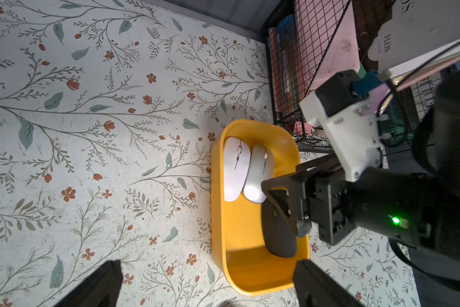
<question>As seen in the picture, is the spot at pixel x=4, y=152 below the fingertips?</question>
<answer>no</answer>
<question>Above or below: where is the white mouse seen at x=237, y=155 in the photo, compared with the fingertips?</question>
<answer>above</answer>
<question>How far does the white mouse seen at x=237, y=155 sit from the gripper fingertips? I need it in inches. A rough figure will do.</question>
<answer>9</answer>
